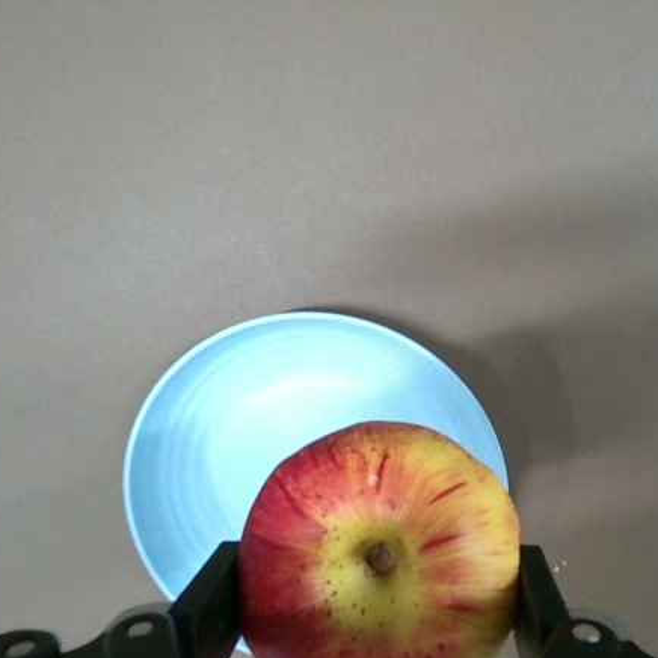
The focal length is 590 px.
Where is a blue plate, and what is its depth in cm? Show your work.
Pixel: (279, 381)
Endpoints: (124, 489), (455, 376)
Size in pixels = √((455 - 124)² + (489 - 376)²) = 350 px
Actual size ≈ 18.0 cm
Depth = focal length × actual size / size in pixels = 590 × 18.0 / 350 = 30.3 cm
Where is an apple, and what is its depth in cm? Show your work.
Pixel: (379, 547)
Endpoints: (239, 573), (516, 573)
Size in pixels = 516 - 239 = 277 px
Actual size ≈ 6.6 cm
Depth = focal length × actual size / size in pixels = 590 × 6.6 / 277 = 14.1 cm
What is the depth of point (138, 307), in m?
0.307
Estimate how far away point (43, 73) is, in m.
0.282
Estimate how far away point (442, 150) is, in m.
0.289
